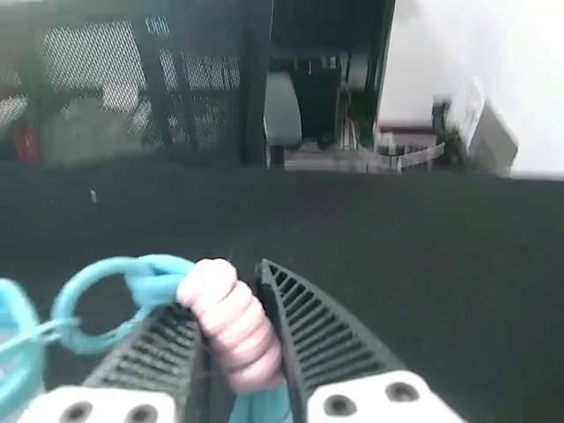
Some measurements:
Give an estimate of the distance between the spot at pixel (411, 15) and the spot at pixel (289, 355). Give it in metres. My estimate is 1.492 metres.
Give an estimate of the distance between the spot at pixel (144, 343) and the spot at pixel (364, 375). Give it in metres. My estimate is 0.051 metres.
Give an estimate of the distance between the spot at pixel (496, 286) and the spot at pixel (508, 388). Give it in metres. My estimate is 0.082 metres.
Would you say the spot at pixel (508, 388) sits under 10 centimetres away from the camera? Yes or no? No.
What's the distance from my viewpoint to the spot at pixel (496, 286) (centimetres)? 31.3 centimetres from the camera.
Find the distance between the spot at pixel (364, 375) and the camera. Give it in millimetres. Estimated at 86 millimetres.
